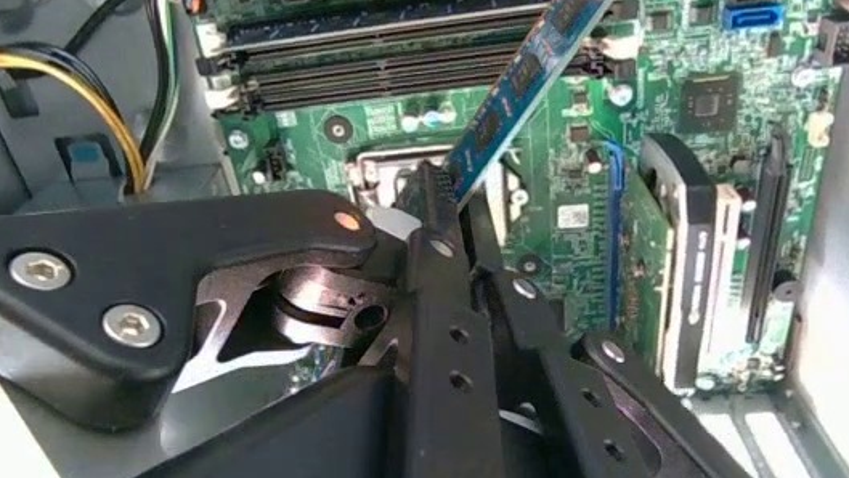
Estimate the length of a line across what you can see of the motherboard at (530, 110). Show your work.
Physical span ≈ 25.0 cm
Endpoints: (199, 44), (822, 168)
Apparent span = √((822 − 199)² + (168 − 44)²) = 635 px
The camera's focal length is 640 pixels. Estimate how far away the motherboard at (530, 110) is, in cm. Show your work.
Depth = focal length × physical span / apparent span = 640 × 25.0 / 635 = 25.2 cm
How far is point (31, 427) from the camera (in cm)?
6.8
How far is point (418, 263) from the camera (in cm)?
11.5
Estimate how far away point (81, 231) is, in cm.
8.1
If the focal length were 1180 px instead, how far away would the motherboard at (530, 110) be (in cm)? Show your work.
Depth = focal length × physical span / apparent span = 1180 × 25.0 / 635 = 46.5 cm
